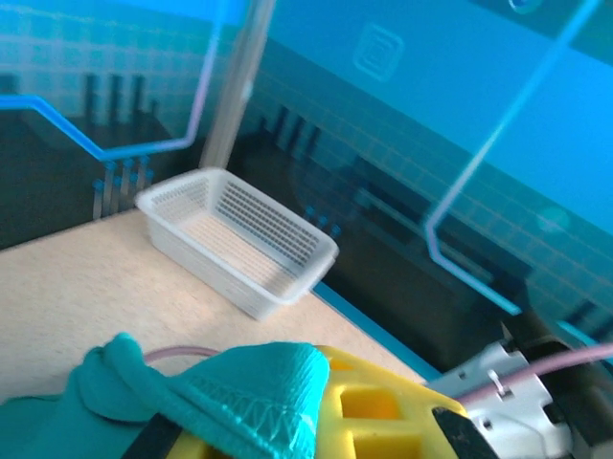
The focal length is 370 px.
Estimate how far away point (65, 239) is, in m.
0.666
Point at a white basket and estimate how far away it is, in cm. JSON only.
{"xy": [228, 233], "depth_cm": 85.4}
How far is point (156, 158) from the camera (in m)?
0.764
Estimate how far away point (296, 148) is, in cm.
79.7
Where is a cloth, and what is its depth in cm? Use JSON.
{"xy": [250, 399], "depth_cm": 6.5}
